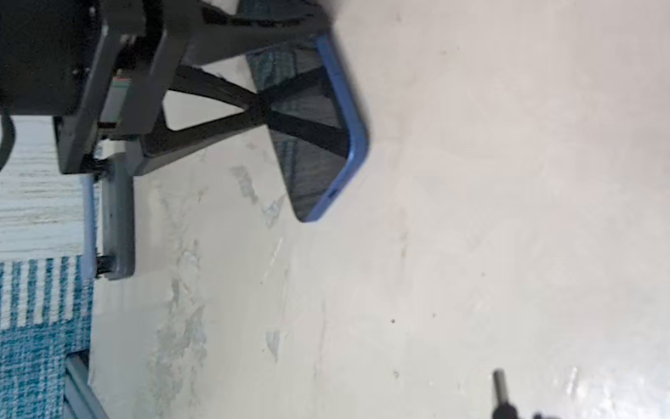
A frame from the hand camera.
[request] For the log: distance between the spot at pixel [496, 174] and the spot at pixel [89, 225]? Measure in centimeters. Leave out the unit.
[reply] 44.0
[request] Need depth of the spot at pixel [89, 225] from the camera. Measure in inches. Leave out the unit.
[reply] 22.6
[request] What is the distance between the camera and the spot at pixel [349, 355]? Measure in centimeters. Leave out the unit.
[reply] 30.9
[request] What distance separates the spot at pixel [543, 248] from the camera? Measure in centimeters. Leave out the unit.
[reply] 19.8
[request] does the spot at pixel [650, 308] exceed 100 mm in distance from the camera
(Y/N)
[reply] Y
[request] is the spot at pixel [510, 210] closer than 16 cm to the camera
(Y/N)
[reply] N
